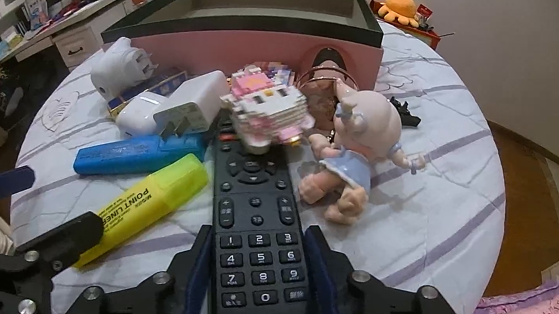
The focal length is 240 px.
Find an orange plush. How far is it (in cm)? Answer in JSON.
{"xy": [399, 8], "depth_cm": 70.7}
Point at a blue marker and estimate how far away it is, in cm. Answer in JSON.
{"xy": [144, 155], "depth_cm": 14.3}
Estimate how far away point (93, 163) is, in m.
0.142
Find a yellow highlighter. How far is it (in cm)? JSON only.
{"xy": [170, 187], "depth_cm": 12.8}
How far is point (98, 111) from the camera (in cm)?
19.4
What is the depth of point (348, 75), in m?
0.143
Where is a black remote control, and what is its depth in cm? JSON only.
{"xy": [264, 307], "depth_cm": 8.7}
